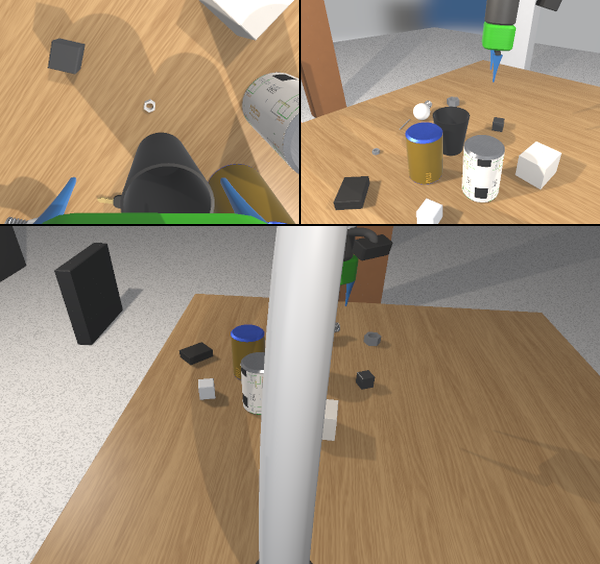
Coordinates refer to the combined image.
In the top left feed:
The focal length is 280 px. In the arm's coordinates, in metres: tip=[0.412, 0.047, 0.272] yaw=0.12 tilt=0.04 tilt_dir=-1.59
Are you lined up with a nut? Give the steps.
Nut: pixel (151, 109)
Spot straight below the gripper: (145, 88)
Gap right in the image ≈ 0.007 m
Gap up in the image ≈ -0.025 m
Image right, in the arm's axes = (cos(yaw), sin(yaw)) = (cos(0.12), sin(0.12)) = (0.993, 0.120)
Image up, in the arm's axes = (-sin(yaw), cos(yaw)) = (-0.120, 0.993)
Move = gap right × image right + gap up × image up = 0.007 × (0.993, 0.120) + (-0.025) × (-0.120, 0.993) = (0.010, -0.024) m
New position = tip + move = (0.412, 0.047) + (0.010, -0.024) = (0.422, 0.023) m
Distance to move = √(0.010² + (-0.024)²) = 0.026 m
Lined up (within 0.02 m)? 0.026 ≥ 0.02, so no
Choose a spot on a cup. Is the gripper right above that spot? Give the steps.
Cup: pixel (165, 181)
Spot straight below the gripper: (145, 88)
Gap right in the image ≈ 0.026 m
Gap up in the image ≈ -0.116 m
Image right, in the arm's axes = (cos(yaw), sin(yaw)) = (cos(0.12), sin(0.12)) = (0.993, 0.120)
Image up, in the arm's axes = (-sin(yaw), cos(yaw)) = (-0.120, 0.993)
Move = gap right × image right + gap up × image up = 0.026 × (0.993, 0.120) + (-0.116) × (-0.120, 0.993) = (0.040, -0.112) m
New position = tip + move = (0.412, 0.047) + (0.040, -0.112) = (0.452, -0.065) m
Distance to move = √(0.040² + (-0.112)²) = 0.119 m
Lined up (within 0.02 m)? 0.119 ≥ 0.02, so no
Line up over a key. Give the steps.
Key: pixel (111, 201)
Spot straight below the gripper: (145, 88)
Gap right in the image ≈ -0.043 m
Gap up in the image ≈ -0.153 m
Image right, in the arm's axes = (cos(yaw), sin(yaw)) = (cos(0.12), sin(0.12)) = (0.993, 0.120)
Image up, in the arm's axes = (-sin(yaw), cos(yaw)) = (-0.120, 0.993)
Move = gap right × image right + gap up × image up = -0.043 × (0.993, 0.120) + (-0.153) × (-0.120, 0.993) = (-0.024, -0.157) m
New position = tip + move = (0.412, 0.047) + (-0.024, -0.157) = (0.388, -0.110) m
Distance to move = √((-0.024)² + (-0.157)²) = 0.159 m
Lined up before the move (within 0.02 m)? 0.159 ≥ 0.02, so no
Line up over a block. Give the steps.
Block: pixel (66, 55)
Spot straight below the gripper: (145, 88)
Gap right in the image ≈ -0.082 m
Gap up in the image ≈ 0.043 m
Image right, in the arm's axes = (cos(yaw), sin(yaw)) = (cos(0.12), sin(0.12)) = (0.993, 0.120)
Image up, in the arm's axes = (-sin(yaw), cos(yaw)) = (-0.120, 0.993)
Move = gap right × image right + gap up × image up = -0.082 × (0.993, 0.120) + 0.043 × (-0.120, 0.993) = (-0.087, 0.033) m
New position = tip + move = (0.412, 0.047) + (-0.087, 0.033) = (0.325, 0.080) m
Distance to move = √((-0.087)² + 0.033²) = 0.093 m
Lined up before the move (within 0.02 m)? 0.093 ≥ 0.02, so no
